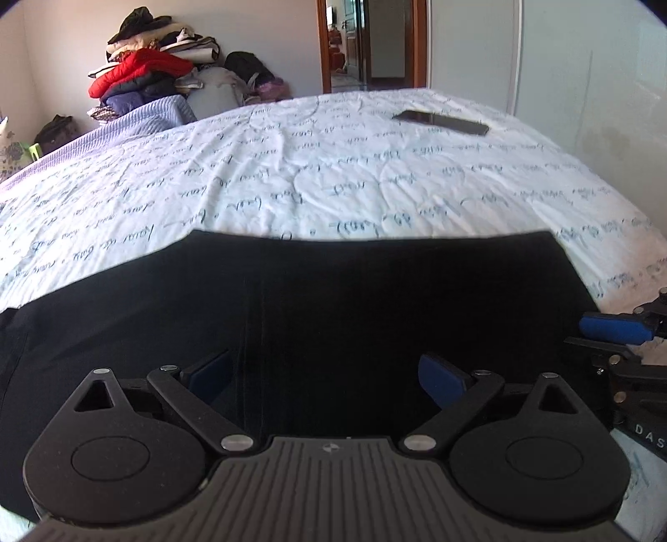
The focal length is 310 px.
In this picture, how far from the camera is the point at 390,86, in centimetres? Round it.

336 centimetres.

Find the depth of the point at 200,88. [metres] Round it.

1.64 metres.

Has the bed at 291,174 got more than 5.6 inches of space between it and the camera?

Yes.

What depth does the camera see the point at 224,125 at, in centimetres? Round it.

53 centimetres.

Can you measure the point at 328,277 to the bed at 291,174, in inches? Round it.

7 inches.

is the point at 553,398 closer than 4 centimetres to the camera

No.

